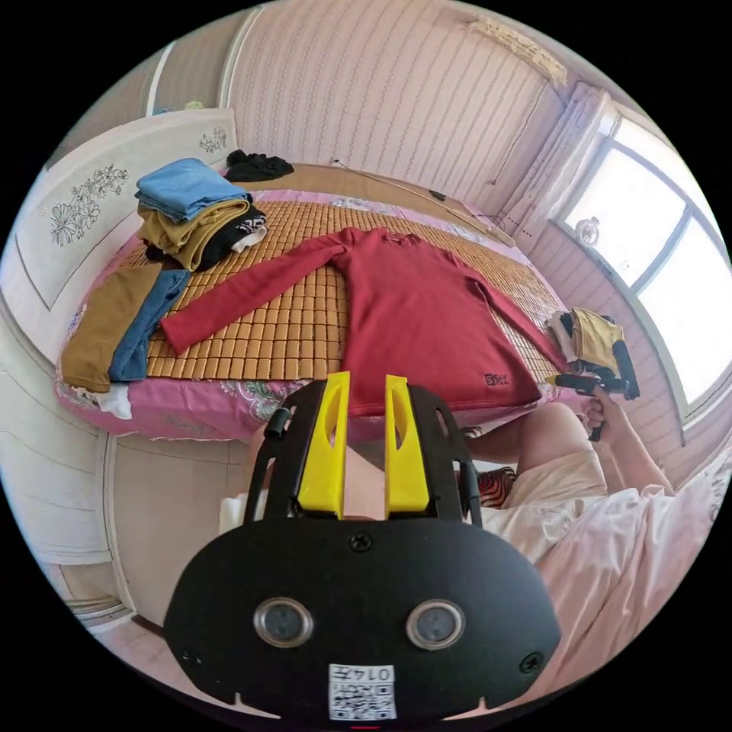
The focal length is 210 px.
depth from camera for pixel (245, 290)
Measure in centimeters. 40 centimeters
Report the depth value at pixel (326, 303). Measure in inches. 18 inches
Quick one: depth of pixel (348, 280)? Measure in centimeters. 48 centimeters
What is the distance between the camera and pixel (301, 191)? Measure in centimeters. 80 centimeters
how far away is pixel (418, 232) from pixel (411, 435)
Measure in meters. 0.99 meters
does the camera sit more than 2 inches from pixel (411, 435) yes
